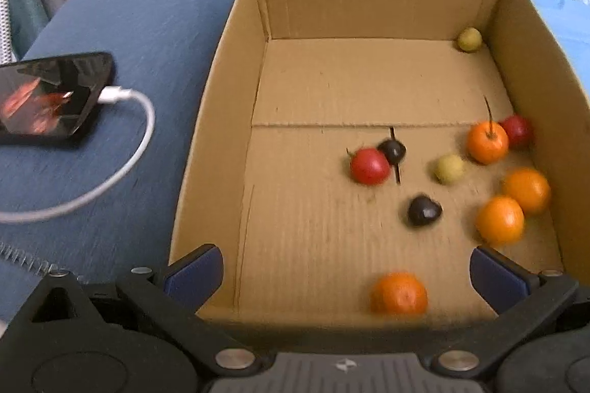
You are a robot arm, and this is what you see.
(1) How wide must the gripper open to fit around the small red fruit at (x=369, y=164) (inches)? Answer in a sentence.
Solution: To grasp the small red fruit at (x=369, y=164), the gripper must open about 1.3 in.
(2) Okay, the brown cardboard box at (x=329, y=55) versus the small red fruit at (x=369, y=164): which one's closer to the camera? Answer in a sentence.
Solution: Out of the brown cardboard box at (x=329, y=55) and the small red fruit at (x=369, y=164), closest to the camera is the small red fruit.
